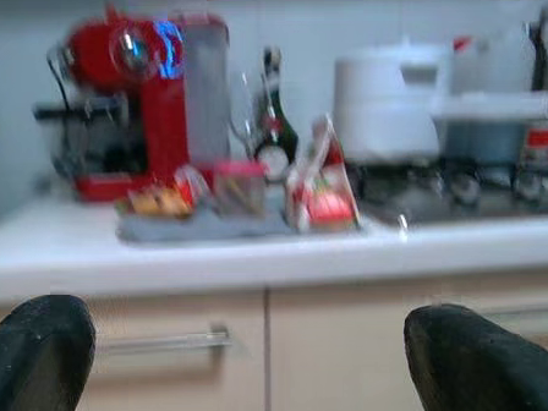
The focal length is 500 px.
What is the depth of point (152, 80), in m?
0.755
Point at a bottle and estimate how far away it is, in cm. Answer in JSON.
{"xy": [275, 152], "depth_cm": 89.7}
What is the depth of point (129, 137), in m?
0.963
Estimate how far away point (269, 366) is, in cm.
54.2
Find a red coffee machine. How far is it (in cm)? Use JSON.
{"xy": [151, 72], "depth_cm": 74.9}
